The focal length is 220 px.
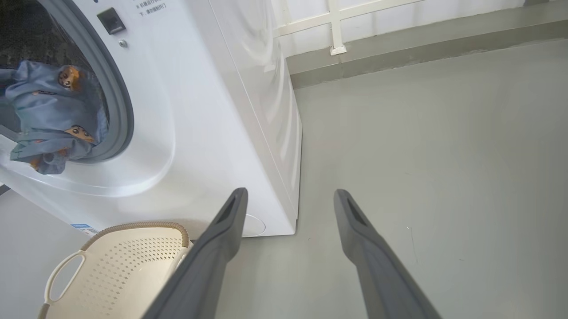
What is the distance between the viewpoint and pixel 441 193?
0.44m

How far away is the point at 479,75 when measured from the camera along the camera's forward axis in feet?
2.28

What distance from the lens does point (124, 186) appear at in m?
0.41

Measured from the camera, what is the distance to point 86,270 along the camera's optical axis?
0.45m

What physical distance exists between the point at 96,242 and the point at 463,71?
1.19 m

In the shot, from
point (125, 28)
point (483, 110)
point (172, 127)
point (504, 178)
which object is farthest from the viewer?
point (483, 110)

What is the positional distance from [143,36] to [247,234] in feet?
1.27

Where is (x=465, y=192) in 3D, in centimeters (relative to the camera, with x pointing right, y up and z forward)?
(36.1, -6.2, 42.4)

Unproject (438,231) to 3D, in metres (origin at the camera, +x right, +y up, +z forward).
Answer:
(0.279, -0.128, 0.388)

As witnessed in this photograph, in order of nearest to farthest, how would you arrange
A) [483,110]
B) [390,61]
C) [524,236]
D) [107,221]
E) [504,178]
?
[524,236], [504,178], [107,221], [483,110], [390,61]

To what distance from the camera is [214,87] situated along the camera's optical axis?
23.8 cm

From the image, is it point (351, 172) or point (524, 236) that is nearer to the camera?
point (524, 236)

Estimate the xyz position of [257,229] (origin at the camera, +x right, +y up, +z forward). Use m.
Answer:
(-0.055, -0.142, 0.445)

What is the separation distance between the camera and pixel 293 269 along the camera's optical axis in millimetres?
417

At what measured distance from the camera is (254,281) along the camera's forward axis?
423 mm

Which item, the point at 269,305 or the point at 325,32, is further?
the point at 325,32

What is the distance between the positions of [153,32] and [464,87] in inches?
33.20

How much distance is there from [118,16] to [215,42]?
3.90 inches

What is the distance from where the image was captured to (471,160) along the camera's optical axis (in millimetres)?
472

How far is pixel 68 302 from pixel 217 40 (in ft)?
1.88

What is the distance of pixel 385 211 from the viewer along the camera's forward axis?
17.59 inches

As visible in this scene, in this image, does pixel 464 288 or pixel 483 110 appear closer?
pixel 464 288

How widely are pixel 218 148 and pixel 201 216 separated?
19.5cm
